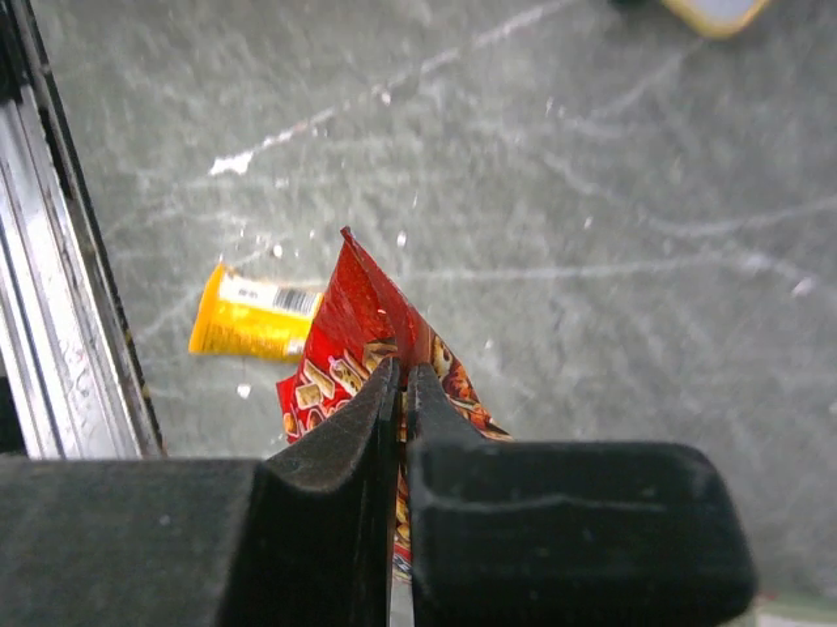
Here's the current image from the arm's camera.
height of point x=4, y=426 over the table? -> It's 0.0 centimetres up.
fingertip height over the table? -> The tips are 20.9 centimetres up.
